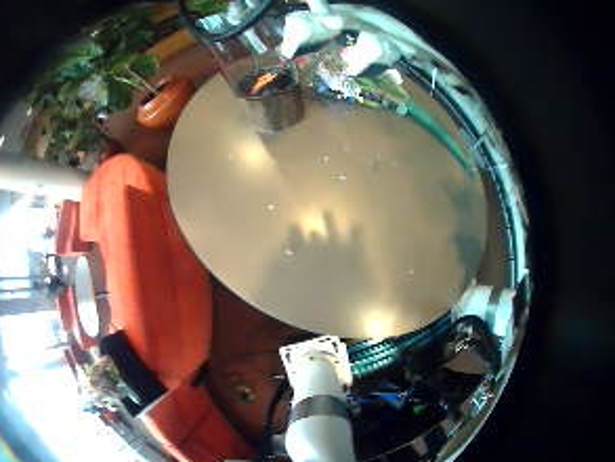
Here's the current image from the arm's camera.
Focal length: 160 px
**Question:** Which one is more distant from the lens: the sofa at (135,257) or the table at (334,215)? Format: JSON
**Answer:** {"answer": "sofa"}

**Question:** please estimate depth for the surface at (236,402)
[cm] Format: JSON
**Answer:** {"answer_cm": 73.7}

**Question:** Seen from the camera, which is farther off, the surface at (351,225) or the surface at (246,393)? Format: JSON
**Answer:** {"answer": "surface at (246,393)"}

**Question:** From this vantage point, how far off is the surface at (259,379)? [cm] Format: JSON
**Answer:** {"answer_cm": 80.2}

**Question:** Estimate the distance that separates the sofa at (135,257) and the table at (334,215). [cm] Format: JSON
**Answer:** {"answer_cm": 74.5}

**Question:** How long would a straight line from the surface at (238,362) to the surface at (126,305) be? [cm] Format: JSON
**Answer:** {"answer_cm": 89.4}

